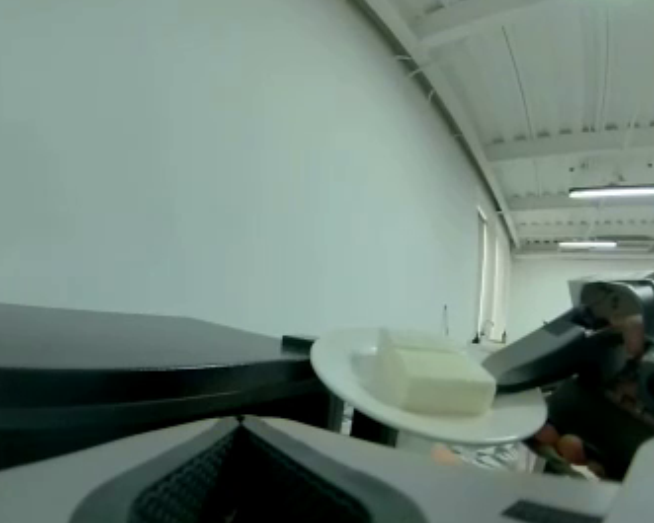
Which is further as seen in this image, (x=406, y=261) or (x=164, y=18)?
(x=406, y=261)

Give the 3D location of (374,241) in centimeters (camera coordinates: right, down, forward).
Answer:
(21.5, -8.9, 138.5)

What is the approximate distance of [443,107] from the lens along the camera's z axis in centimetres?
254.0

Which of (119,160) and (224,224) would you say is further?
(224,224)

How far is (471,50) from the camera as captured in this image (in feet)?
6.601

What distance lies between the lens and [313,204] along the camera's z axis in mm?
1044

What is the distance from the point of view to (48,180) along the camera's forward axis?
401 millimetres

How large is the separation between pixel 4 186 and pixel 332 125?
44.08 inches

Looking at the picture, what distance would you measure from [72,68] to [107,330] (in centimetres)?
62.7

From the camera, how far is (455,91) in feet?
8.232

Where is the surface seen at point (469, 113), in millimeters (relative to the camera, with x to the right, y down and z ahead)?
(1443, -1427, 2806)

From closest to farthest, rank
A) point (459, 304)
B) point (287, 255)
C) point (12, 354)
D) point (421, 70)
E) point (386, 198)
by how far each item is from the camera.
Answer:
point (12, 354)
point (287, 255)
point (386, 198)
point (421, 70)
point (459, 304)

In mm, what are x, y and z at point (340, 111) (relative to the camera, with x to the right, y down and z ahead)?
(80, -642, 1241)

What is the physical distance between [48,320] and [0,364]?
0.181 m

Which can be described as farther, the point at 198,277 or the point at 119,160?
the point at 198,277

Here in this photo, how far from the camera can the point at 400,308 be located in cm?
159.1

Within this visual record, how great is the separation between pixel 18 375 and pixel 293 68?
121.6 cm

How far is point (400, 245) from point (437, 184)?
89.5cm

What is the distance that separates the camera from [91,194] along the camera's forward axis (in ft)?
1.549

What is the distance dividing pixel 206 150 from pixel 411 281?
134.7 cm

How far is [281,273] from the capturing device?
90.2cm

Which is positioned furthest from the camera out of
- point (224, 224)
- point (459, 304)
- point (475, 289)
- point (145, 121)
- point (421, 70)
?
point (475, 289)

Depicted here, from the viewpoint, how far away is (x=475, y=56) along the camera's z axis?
6.771 feet
